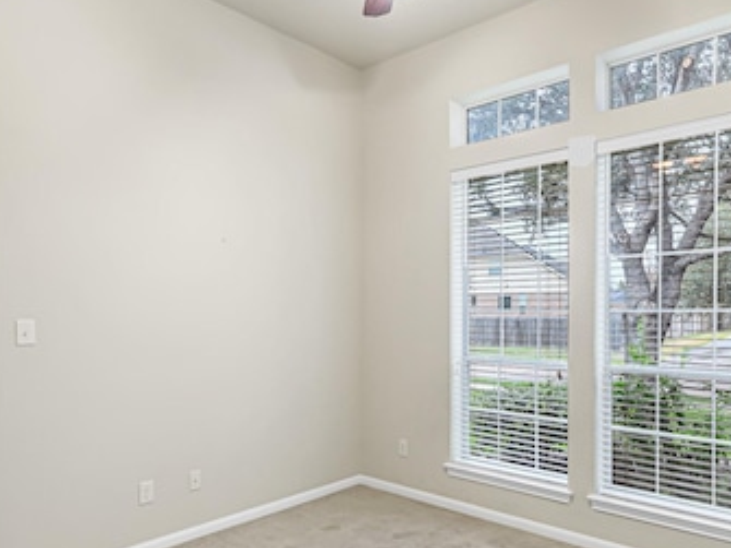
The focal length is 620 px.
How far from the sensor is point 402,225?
4416 mm

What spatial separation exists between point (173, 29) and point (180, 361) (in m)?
1.84

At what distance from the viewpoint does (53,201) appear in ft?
10.1

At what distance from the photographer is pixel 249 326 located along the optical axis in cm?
395

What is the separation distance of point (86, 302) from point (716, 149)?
319 cm

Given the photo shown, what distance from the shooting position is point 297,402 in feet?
13.7

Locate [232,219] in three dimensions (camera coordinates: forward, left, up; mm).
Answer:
(3882, 800, 315)

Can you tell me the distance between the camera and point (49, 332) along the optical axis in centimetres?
303

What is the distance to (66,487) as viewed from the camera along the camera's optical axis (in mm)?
3034

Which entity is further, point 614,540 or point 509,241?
point 509,241

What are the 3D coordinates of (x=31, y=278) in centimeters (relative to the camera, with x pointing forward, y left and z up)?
(299, 155, -3)

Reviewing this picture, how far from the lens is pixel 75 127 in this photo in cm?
320

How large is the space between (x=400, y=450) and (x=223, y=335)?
151 centimetres

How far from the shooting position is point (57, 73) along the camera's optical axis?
10.3 ft

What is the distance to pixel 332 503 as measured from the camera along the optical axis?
412cm

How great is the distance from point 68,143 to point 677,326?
315 centimetres

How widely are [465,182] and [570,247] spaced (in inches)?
35.3

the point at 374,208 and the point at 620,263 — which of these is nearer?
the point at 620,263

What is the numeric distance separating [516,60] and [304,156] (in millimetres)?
1486

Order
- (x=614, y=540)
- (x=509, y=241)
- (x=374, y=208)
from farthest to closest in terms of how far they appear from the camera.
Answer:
(x=374, y=208), (x=509, y=241), (x=614, y=540)

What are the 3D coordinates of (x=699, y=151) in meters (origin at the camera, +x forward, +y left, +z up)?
(3.08, -1.65, 0.59)

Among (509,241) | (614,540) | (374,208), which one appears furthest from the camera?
(374,208)
